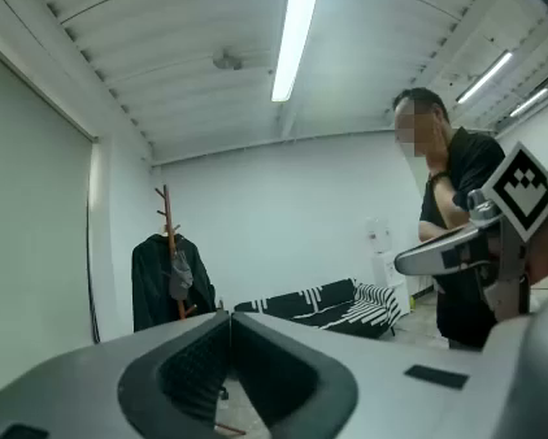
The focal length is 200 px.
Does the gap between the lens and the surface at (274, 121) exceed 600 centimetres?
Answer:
No
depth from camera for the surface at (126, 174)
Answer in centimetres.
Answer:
184.7 centimetres
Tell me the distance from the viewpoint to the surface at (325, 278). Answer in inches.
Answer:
111.7 inches
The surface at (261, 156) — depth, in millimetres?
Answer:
3060 millimetres
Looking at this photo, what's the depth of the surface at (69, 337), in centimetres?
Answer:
86.2 centimetres
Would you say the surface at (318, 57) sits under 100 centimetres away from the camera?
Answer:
No
